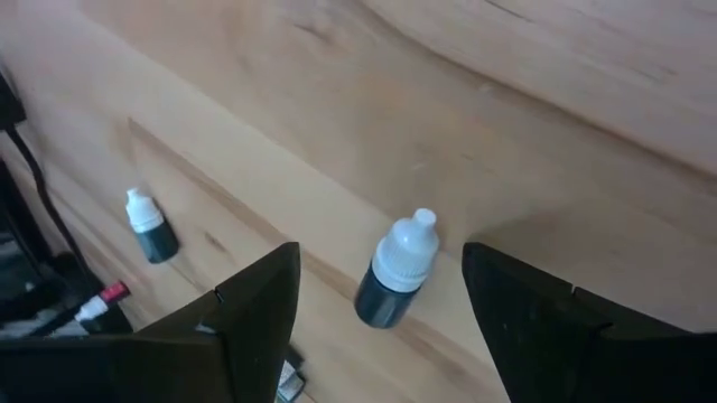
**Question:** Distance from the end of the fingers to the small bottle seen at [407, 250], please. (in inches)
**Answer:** The small bottle seen at [407, 250] lies roughly 0.3 inches from the fingertips.

